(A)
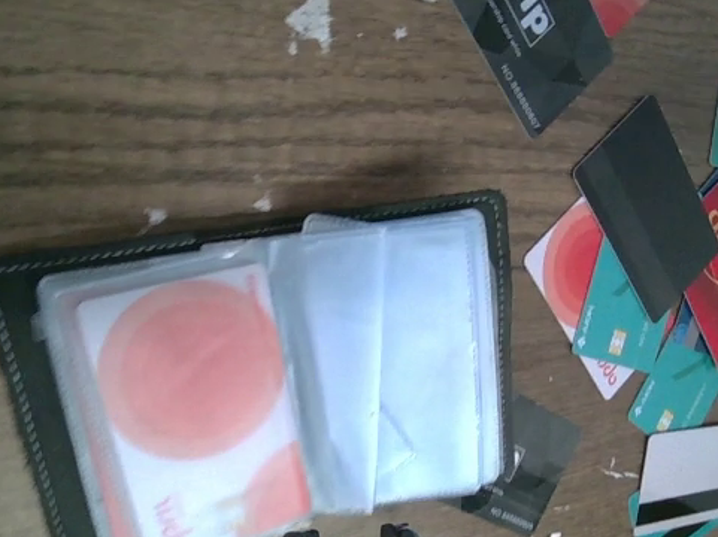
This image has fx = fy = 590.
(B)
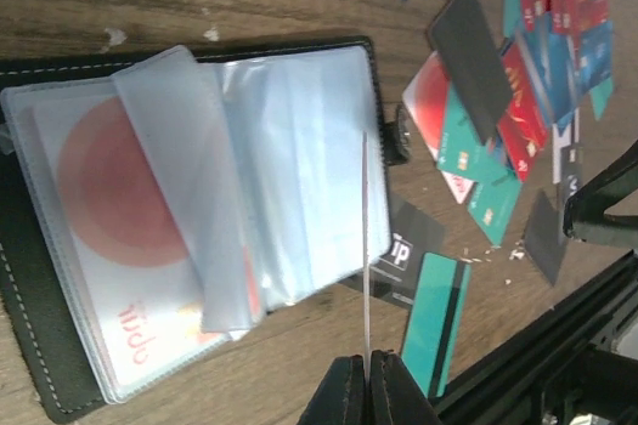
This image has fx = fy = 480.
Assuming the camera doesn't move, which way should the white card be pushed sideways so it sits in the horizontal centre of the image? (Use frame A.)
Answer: left
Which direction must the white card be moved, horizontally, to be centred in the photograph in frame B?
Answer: right
